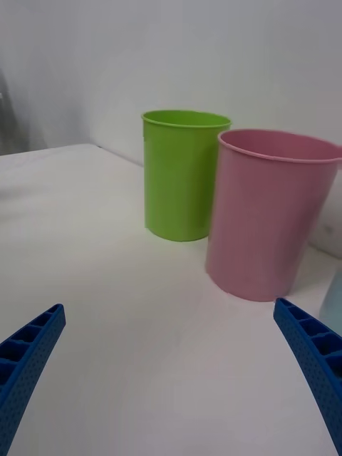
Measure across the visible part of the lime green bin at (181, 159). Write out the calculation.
Actual size ≈ 26.6 cm
Opposite edges: (186, 110), (186, 240)
Apparent size = 240 - 110 = 130 px
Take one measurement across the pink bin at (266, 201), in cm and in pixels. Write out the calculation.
Actual size ≈ 26.3 cm
Opposite edges: (264, 300), (282, 132)
Apparent size = sqrt((282 - 264)^2 + (300 - 132)^2) = 169 px
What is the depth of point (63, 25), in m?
1.014
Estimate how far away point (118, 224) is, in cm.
59.9
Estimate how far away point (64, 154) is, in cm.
100.2
